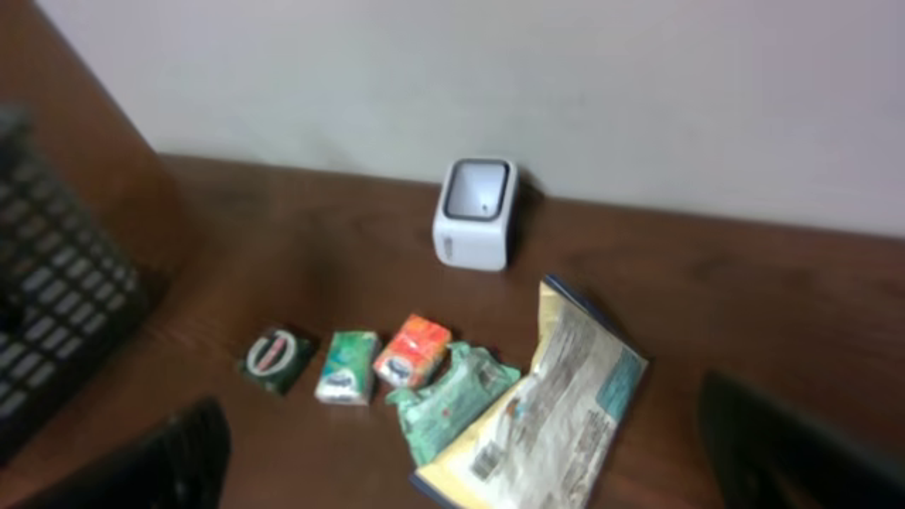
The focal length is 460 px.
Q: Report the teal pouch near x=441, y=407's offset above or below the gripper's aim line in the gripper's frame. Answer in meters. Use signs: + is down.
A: 0.226
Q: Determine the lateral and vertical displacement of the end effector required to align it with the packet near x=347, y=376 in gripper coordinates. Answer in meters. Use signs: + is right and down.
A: -0.104, 0.235
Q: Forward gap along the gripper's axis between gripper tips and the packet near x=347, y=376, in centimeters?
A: 29.6
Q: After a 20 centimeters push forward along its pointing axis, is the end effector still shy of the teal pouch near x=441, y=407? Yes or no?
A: Yes
